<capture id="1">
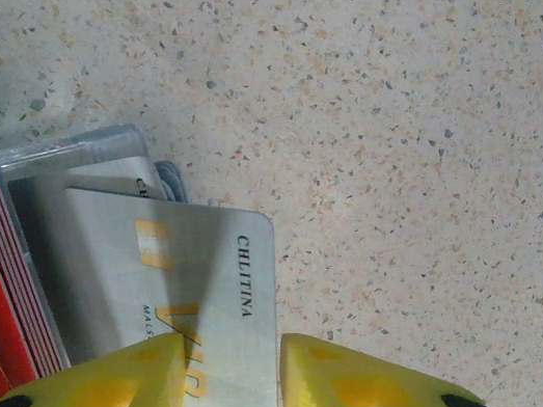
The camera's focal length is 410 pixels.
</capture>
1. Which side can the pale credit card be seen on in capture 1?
left
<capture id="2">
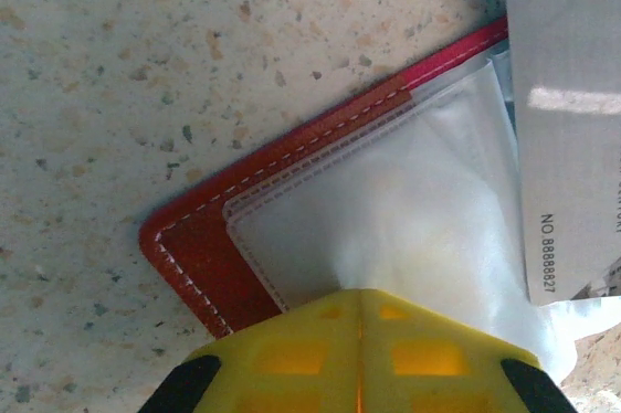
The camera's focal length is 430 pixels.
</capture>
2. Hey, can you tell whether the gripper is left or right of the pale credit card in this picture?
left
